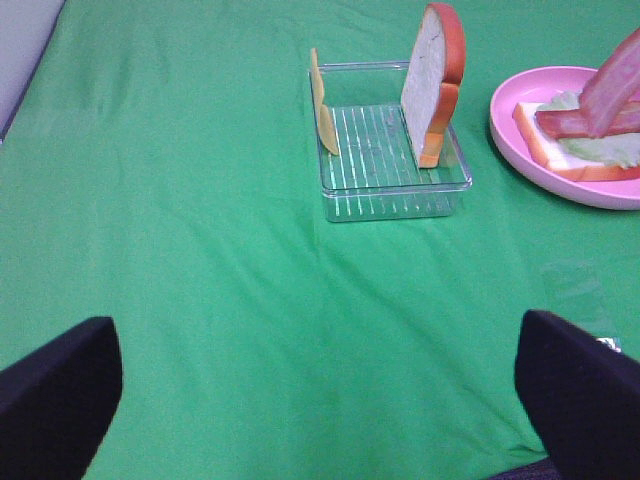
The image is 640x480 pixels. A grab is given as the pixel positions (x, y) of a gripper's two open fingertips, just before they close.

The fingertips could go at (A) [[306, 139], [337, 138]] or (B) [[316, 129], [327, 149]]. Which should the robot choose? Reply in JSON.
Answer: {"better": "A", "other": "finger_hits_object"}

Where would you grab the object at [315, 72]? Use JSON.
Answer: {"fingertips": [[304, 143], [340, 141]]}

